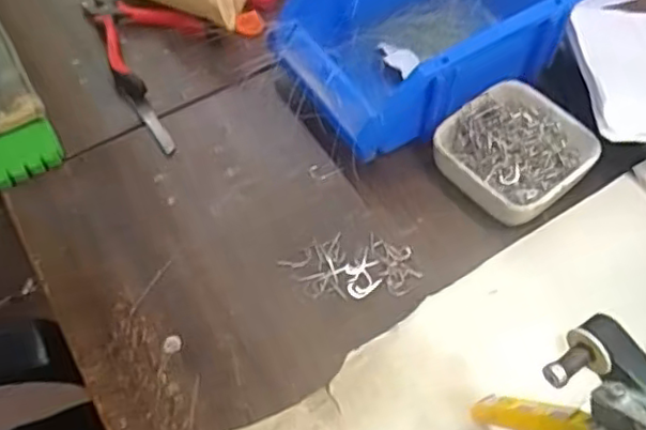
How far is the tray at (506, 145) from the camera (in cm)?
43.7
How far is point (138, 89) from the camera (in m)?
0.496
